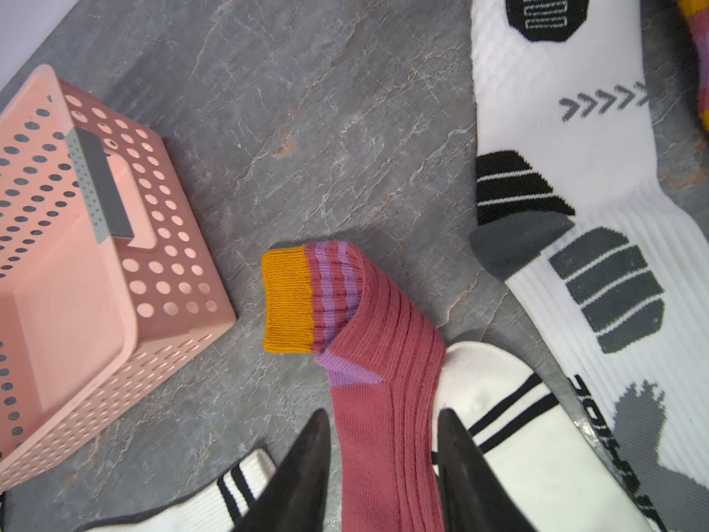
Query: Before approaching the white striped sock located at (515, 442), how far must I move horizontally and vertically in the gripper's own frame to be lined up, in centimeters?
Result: right 7.7, down 7.8
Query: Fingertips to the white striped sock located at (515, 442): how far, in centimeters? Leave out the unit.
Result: 12.0
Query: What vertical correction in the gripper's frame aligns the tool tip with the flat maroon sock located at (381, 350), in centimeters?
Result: down 3.7
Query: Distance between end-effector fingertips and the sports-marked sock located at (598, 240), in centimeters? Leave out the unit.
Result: 13.9
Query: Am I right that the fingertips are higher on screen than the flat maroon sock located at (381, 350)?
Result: no
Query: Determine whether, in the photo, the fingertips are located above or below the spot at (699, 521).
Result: above
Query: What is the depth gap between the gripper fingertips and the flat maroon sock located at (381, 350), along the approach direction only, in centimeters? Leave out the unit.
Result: 7.4
